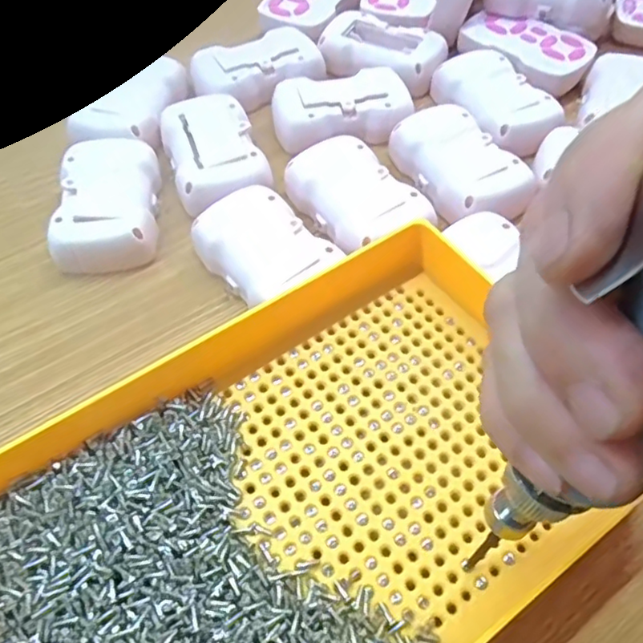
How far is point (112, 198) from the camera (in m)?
0.31
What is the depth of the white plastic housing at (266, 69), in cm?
39.4
